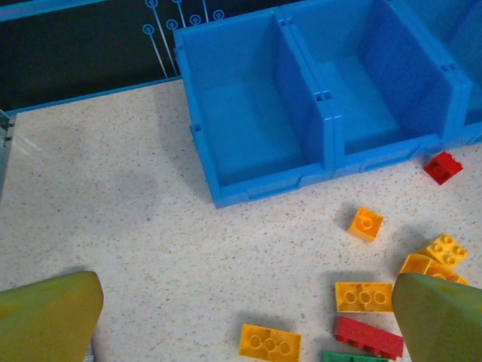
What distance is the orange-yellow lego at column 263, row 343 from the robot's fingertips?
roughly 26.1 centimeters
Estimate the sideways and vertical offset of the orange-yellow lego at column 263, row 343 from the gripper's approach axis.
2.1 centimeters right; 22.5 centimeters down
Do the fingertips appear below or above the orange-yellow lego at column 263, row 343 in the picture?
above
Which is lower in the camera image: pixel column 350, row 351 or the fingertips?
pixel column 350, row 351
